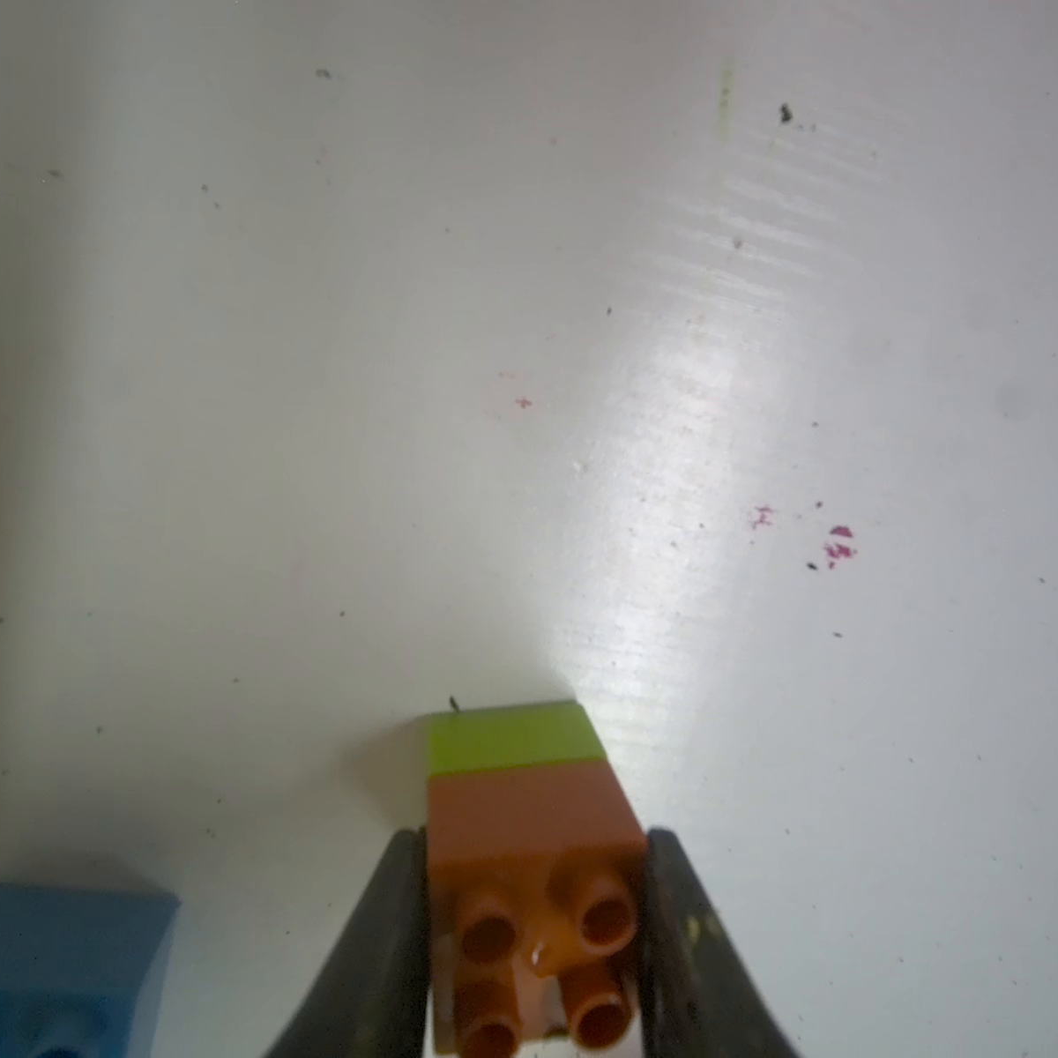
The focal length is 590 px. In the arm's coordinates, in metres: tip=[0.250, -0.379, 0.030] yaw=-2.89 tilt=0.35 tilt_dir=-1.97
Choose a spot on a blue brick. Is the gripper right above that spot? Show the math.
Blue brick: pixel (38, 963)
Spot straight below the gripper: (535, 860)
Offset right in the picture ≈ -0.076 m
Offset up in the picture ≈ -0.012 m
Picture right, in the arm's axes = (cos(yaw), sin(yaw)) = (cos(-2.89), sin(-2.89)) = (-0.969, -0.249)
Picture up, in the arm's axes = (-sin(yaw), cos(yaw)) = (0.249, -0.969)
Move = offset right × picture right + offset up × picture up = -0.076 × (-0.969, -0.249) + (-0.012) × (0.249, -0.969) = (0.071, 0.031) m
Target = tip + move = (0.250, -0.379) + (0.071, 0.031) = (0.321, -0.348) m
Distance to move = √(0.071² + 0.031²) = 0.077 m
Lined up (within 0.02 m)? 0.077 ≥ 0.02, so no
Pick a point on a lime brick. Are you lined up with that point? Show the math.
Lime brick: pixel (511, 748)
Spot straight below the gripper: (535, 860)
Offset right in the picture ≈ -0.003 m
Offset up in the picture ≈ 0.014 m
Picture right, in the arm's axes = (cos(yaw), sin(yaw)) = (cos(-2.89), sin(-2.89)) = (-0.969, -0.249)
Picture up, in the arm's axes = (-sin(yaw), cos(yaw)) = (0.249, -0.969)
Move = offset right × picture right + offset up × picture up = -0.003 × (-0.969, -0.249) + 0.014 × (0.249, -0.969) = (0.006, -0.013) m
Target = tip + move = (0.250, -0.379) + (0.006, -0.013) = (0.256, -0.392) m
Distance to move = √(0.006² + (-0.013)²) = 0.014 m
Lined up (within 0.02 m)? 0.014 < 0.02, so yes
